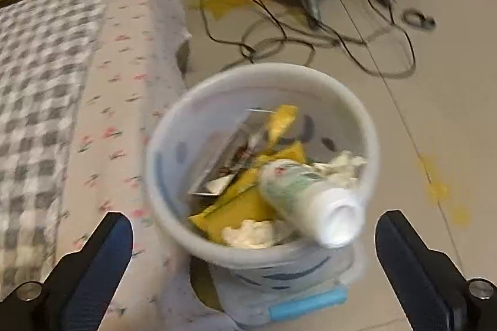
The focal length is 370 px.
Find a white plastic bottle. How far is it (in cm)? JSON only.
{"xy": [326, 212], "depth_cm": 18.8}
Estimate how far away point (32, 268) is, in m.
0.215
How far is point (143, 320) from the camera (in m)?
0.195
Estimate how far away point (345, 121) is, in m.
0.310
